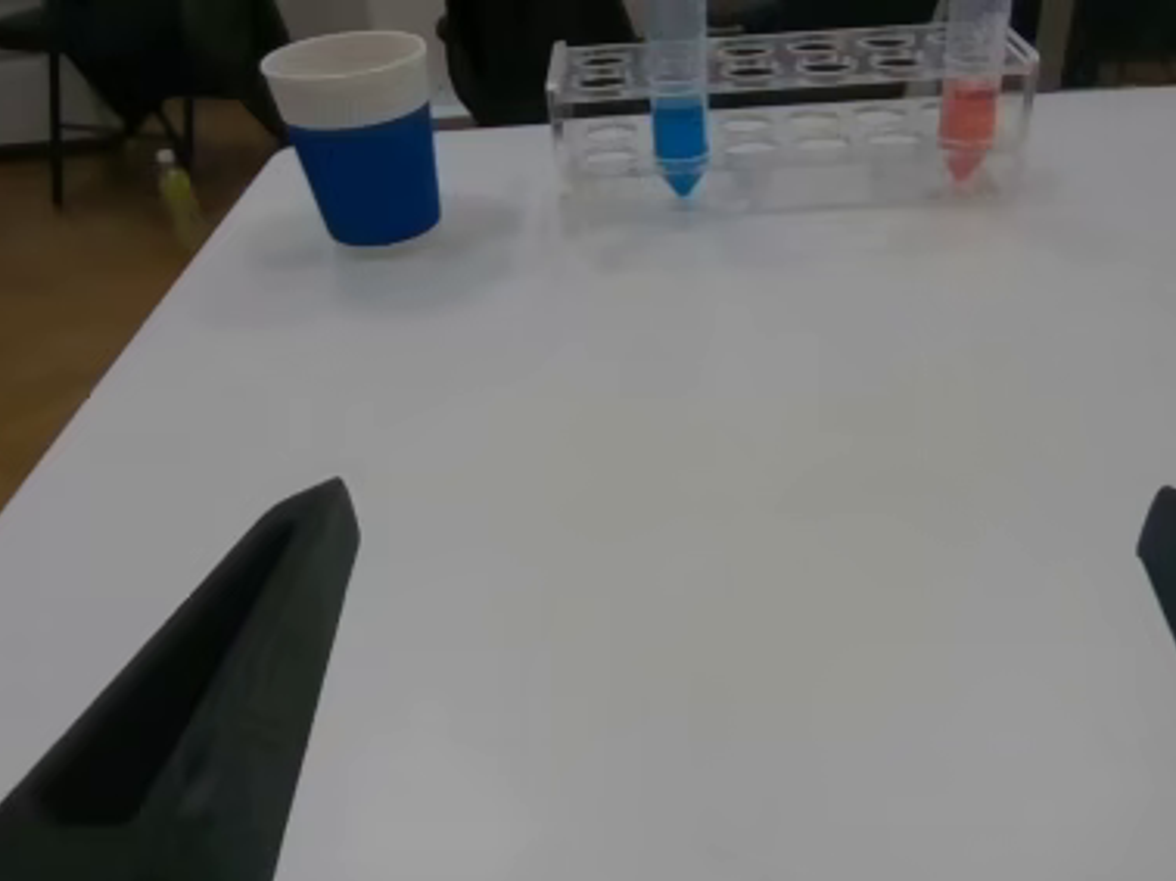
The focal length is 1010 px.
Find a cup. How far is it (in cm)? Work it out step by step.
Pixel: (346, 79)
Endpoints: (294, 145), (430, 132)
Apparent size = sqrt((430 - 294)^2 + (145 - 132)^2) = 137 px
Real size ≈ 6.4 cm
Distance = focal length * real size / apparent size = 1010 * 6.4 / 137 = 47.2 cm
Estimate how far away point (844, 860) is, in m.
0.25
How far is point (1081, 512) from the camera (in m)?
0.34
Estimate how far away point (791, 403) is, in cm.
39.5
